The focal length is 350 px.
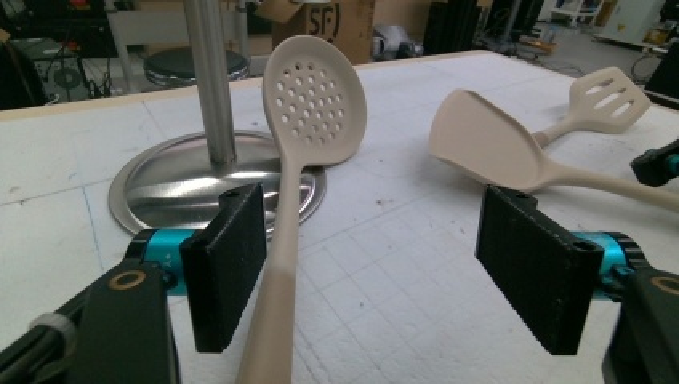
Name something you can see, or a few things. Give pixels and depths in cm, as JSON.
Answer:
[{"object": "slotted spatula", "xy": [609, 100], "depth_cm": 44.0}, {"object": "beige perforated skimmer", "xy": [314, 100], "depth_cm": 28.5}]

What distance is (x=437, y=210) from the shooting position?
250 mm

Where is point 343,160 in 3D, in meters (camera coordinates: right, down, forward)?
(0.003, -0.025, 0.286)

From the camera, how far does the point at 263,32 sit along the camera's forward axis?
242.8 cm

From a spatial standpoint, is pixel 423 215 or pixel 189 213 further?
pixel 423 215

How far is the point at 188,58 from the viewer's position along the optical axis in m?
1.14

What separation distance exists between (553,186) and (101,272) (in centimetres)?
32.8

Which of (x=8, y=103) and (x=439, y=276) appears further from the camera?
(x=8, y=103)

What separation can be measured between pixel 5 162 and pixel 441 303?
31.4 centimetres

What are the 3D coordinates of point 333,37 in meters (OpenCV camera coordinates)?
(-0.032, -0.802, 1.804)

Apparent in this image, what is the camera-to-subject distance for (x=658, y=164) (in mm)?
271

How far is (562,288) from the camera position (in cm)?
7.0

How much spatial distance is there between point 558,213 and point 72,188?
34.6cm

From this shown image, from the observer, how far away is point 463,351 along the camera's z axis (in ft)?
0.54

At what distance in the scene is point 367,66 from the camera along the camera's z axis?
1.663ft

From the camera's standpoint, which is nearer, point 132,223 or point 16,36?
point 132,223

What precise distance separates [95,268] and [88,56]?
270.6 centimetres

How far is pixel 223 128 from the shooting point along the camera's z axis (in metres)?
0.23
